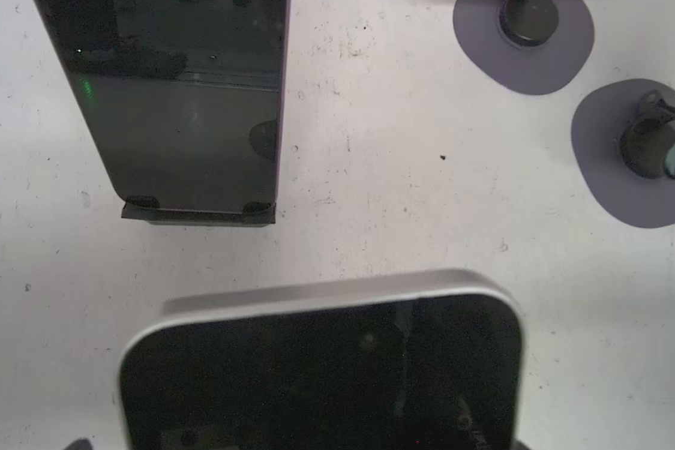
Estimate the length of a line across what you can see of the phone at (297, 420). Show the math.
Actual size ≈ 7.9 cm
Edges: (123, 427), (518, 412)
Size in pixels = sqrt((518 - 123)^2 + (427 - 412)^2) = 395 px
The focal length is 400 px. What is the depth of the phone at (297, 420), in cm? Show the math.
Distance from the camera = focal length * actual size / size in pixels = 400 * 7.9 / 395 = 8.0 cm
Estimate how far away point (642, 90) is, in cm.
24.7
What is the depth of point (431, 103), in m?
0.237
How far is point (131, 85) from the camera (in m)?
0.137
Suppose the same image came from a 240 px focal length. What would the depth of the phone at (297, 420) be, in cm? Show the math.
Distance from the camera = focal length * actual size / size in pixels = 240 * 7.9 / 395 = 4.8 cm
